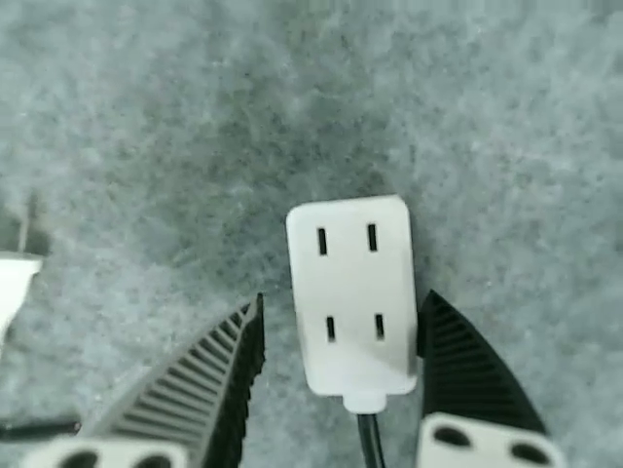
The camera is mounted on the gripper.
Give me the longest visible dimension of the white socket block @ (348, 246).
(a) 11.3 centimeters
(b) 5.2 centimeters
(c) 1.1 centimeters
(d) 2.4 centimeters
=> (b) 5.2 centimeters
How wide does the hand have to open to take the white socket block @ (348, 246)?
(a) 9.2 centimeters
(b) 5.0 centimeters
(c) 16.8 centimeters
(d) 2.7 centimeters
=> (d) 2.7 centimeters
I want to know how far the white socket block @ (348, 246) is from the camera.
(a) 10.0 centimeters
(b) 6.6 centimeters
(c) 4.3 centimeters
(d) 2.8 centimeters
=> (a) 10.0 centimeters
